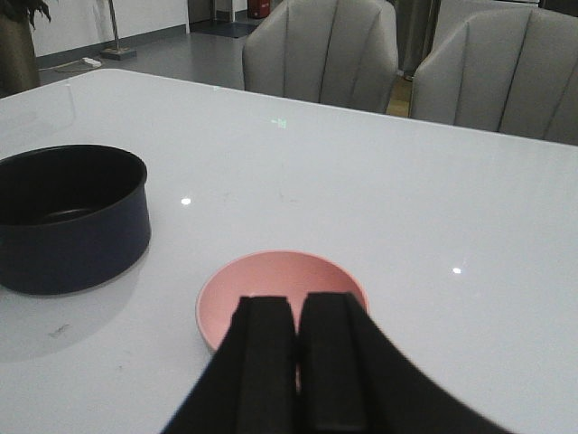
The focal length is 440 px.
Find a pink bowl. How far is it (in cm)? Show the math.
Location: (285, 273)
Edge pixels: (196, 311), (345, 272)
Span in pixels = √((345 - 196)² + (311 - 272)²) = 154 px
True span ≈ 13.2 cm
Distance from the camera = focal length · true span / span in pixels = 440 · 13.2 / 154 = 37.7 cm
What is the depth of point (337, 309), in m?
0.105
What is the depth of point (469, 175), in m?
0.672
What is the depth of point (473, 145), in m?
0.775
